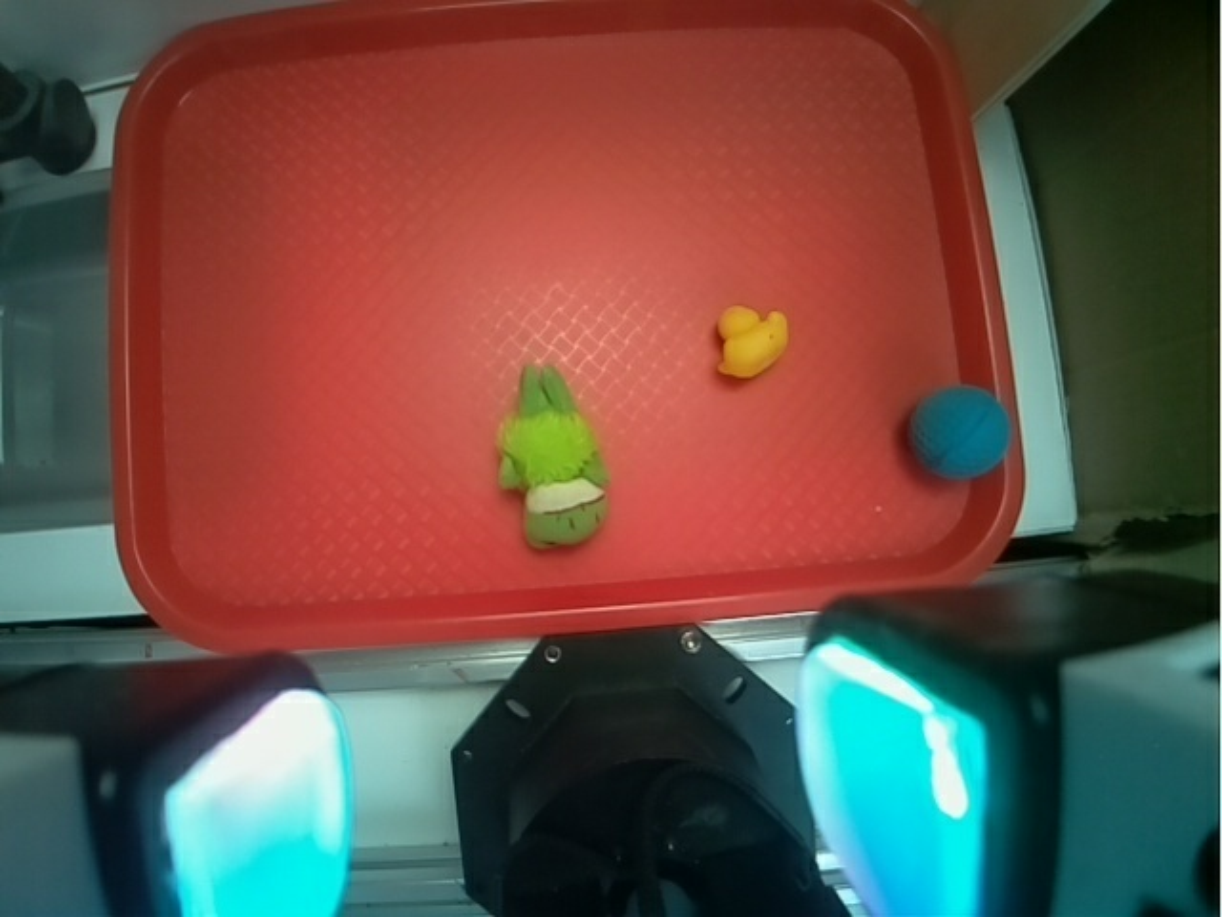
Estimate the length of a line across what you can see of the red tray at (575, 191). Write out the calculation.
True size ≈ 41.4 cm
Edges: (109, 334), (1000, 296)
Size in the image = √((1000 − 109)² + (334 − 296)²) = 892 px
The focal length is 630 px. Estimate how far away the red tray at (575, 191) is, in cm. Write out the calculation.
Depth = focal length × true size ÷ size in the image = 630 × 41.4 ÷ 892 = 29.2 cm
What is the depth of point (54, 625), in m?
0.286
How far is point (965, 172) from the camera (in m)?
0.287
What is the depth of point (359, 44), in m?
0.297
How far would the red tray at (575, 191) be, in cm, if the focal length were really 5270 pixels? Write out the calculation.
Depth = focal length × true size ÷ size in the image = 5270 × 41.4 ÷ 892 = 244.6 cm
